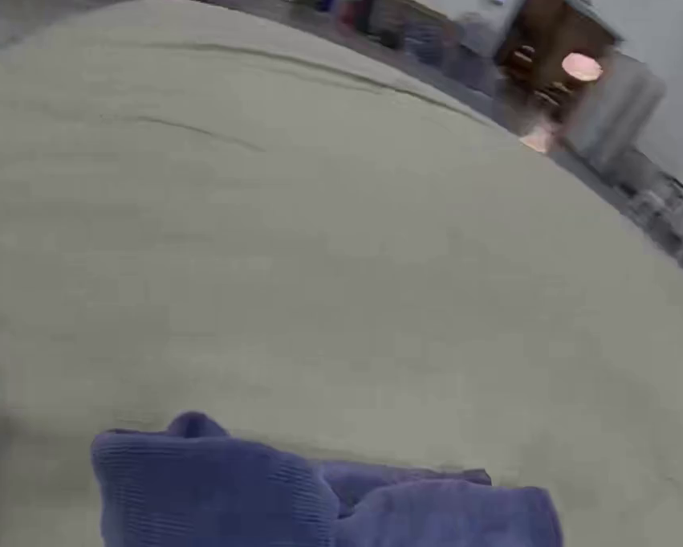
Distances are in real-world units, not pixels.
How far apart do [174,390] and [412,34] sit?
657.1 cm

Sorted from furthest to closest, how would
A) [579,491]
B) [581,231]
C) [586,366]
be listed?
1. [581,231]
2. [586,366]
3. [579,491]

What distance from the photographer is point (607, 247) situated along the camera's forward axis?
817 mm

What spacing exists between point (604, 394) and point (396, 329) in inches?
9.66

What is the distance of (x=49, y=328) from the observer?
198 millimetres

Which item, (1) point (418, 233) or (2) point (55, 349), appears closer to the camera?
(2) point (55, 349)

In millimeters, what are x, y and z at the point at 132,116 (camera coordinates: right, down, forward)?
(-189, -162, 403)

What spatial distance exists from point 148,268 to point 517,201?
0.587m

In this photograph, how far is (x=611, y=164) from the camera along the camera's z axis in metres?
6.094

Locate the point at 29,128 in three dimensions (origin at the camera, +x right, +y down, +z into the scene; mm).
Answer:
(-258, -147, 335)

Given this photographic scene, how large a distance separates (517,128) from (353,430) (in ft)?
19.494

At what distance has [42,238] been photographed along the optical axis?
0.242m

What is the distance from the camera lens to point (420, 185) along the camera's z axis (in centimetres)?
53.5

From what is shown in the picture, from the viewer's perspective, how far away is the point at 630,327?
571mm

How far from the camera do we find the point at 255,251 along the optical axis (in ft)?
1.017

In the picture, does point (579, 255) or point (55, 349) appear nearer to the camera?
point (55, 349)

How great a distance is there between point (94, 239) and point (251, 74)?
17.92 inches

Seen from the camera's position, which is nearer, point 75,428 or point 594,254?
point 75,428

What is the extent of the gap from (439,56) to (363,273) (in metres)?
6.428

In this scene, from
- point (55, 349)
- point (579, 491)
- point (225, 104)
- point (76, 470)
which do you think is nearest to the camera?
point (76, 470)

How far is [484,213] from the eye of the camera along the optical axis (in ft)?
1.865

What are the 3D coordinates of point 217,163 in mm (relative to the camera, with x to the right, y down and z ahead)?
(-102, -99, 385)

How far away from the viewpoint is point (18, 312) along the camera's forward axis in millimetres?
197
